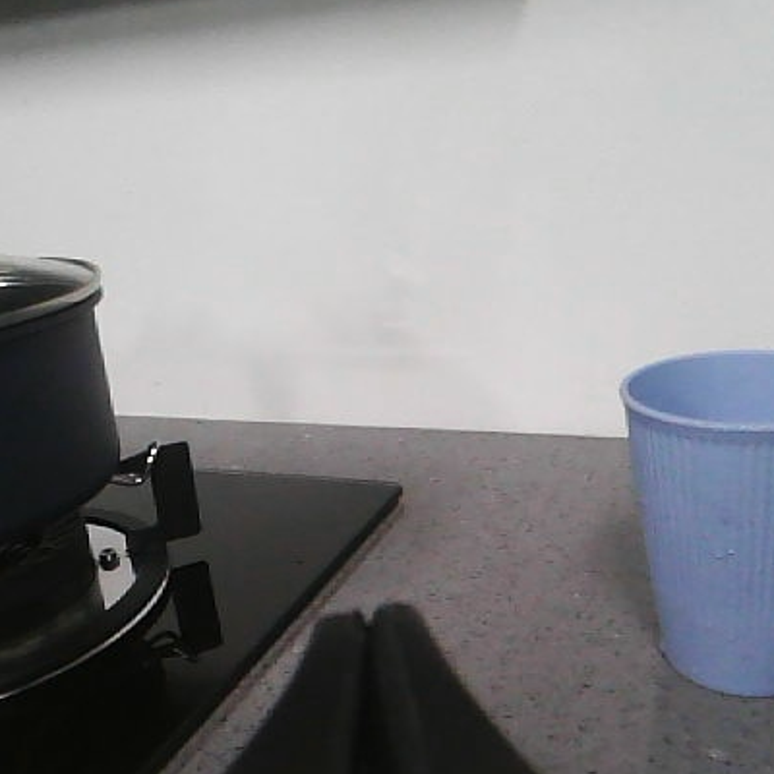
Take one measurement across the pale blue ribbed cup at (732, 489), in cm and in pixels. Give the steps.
Actual span ≈ 12.4 cm
Endpoints: (695, 683), (759, 350)
Apparent span = √((759 - 695)² + (683 - 350)²) = 339 px
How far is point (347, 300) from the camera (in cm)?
62.9
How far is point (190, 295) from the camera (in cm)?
67.2
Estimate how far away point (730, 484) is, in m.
0.296
